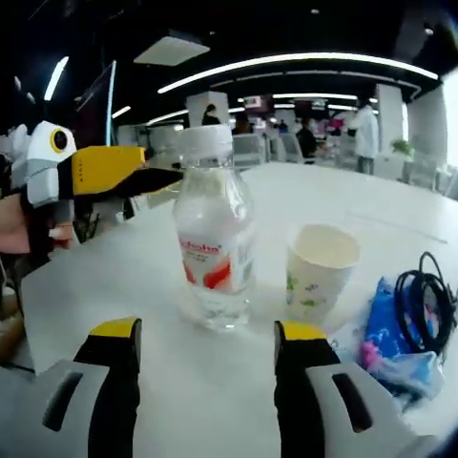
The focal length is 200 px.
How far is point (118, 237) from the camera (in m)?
0.40
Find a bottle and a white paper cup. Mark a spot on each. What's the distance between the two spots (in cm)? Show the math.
Bottle: pixel (212, 209), depth ≈ 12.4 cm
White paper cup: pixel (324, 253), depth ≈ 17.5 cm
Difference in the image plane ≈ 12.0 cm
Depth difference = 17.5 - 12.4 = 5.1 cm
Straight-line distance = √(difference in the image plane² + depth difference²) = √(12.0² + 5.1²) = 13.0 cm
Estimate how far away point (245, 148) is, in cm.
254.4
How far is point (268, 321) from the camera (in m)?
0.18
